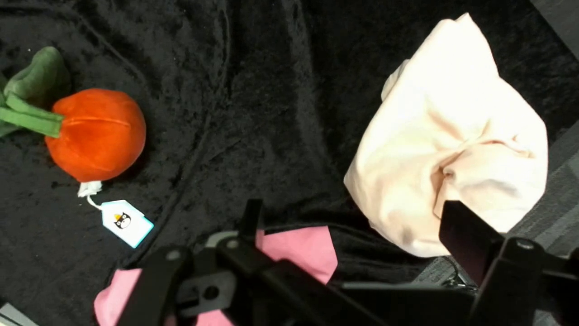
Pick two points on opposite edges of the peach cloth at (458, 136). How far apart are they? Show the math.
Actual size ≈ 18.7 cm
Edge pixels: (358, 206), (520, 94)
Size in the image = √((520 - 358)² + (206 - 94)²) = 197 px
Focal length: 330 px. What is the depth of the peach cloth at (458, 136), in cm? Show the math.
Depth = focal length × actual size / size in the image = 330 × 18.7 / 197 = 31.3 cm
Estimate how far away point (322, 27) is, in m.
0.329
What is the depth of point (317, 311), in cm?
7.7
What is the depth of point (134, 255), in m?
0.338
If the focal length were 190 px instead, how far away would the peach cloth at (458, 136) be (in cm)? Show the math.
Depth = focal length × actual size / size in the image = 190 × 18.7 / 197 = 18.0 cm
